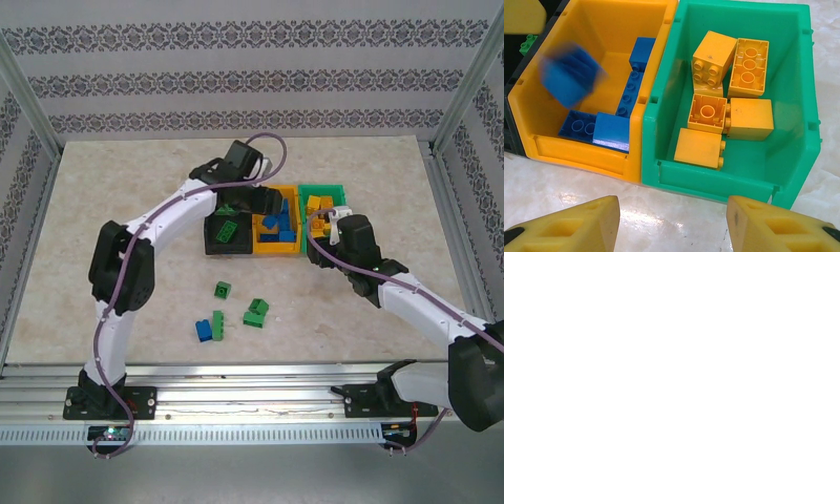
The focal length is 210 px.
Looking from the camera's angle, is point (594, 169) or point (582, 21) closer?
point (594, 169)

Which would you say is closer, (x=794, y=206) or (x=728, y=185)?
(x=728, y=185)

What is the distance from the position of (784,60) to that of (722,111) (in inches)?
3.27

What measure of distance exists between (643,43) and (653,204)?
182 mm

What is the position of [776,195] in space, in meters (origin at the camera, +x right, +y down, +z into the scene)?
(0.078, 0.051, 0.154)

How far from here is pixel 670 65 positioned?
170mm

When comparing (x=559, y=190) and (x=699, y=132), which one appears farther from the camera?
(x=559, y=190)

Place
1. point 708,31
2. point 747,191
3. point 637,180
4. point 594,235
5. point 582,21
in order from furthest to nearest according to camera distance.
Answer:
point 582,21 > point 708,31 > point 637,180 > point 747,191 > point 594,235

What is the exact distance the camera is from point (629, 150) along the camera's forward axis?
16.9cm

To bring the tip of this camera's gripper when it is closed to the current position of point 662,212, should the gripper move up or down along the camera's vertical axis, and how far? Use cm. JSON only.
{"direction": "down", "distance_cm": 4.6}

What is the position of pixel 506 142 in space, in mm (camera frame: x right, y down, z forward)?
(-166, 14, 205)

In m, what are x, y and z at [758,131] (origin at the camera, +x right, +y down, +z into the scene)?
(0.082, 0.003, 0.194)

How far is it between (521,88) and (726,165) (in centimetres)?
20.2

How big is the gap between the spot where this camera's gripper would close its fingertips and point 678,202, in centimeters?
11.4

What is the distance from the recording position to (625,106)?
8.89 inches

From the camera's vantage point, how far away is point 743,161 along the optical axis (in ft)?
0.685

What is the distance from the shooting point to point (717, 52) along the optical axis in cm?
19.8

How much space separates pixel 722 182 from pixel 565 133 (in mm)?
165

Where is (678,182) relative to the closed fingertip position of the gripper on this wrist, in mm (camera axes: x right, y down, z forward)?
(5, 9, 78)

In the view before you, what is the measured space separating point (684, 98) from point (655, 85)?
8.6 cm

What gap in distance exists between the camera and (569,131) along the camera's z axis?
219mm

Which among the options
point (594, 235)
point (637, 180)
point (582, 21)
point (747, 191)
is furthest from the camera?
point (582, 21)

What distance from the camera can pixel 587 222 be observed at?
0.067 m

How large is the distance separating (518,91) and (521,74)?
20 mm

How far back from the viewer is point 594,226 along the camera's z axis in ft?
0.217

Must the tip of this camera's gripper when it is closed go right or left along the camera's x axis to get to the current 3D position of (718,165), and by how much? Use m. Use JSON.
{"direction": "right", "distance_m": 0.039}

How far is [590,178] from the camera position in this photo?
221 millimetres
